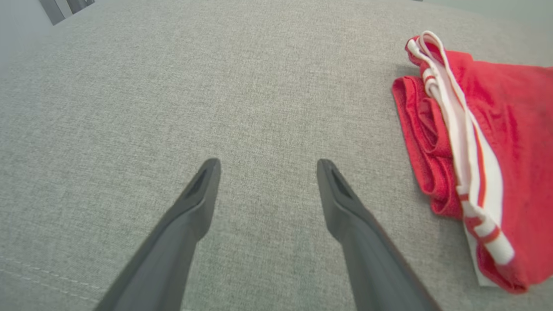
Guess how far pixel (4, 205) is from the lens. approximately 128 mm
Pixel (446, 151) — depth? approximately 146 mm
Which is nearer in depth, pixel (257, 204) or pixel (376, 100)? pixel (257, 204)
